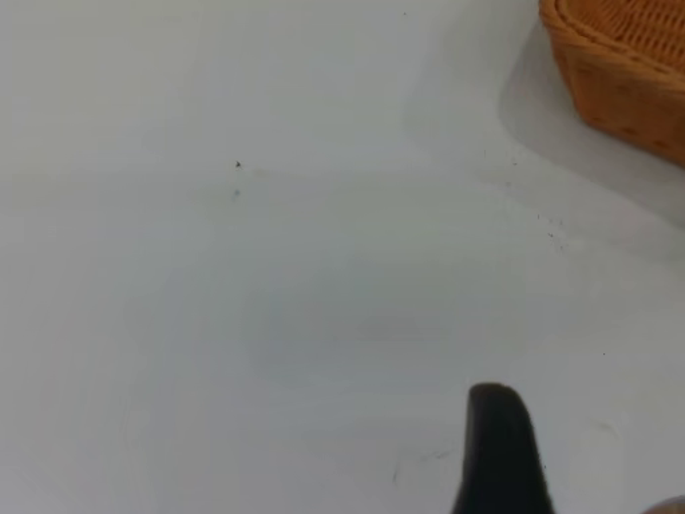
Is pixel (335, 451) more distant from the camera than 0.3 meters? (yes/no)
Yes
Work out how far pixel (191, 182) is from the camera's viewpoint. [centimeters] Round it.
Roughly 51 centimeters.
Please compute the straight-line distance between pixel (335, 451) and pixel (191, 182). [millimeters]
~189 millimeters
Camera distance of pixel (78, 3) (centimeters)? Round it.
Looks like 57 centimeters.
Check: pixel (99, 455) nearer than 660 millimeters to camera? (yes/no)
Yes
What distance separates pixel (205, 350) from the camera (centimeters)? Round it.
I'd say 46 centimeters.
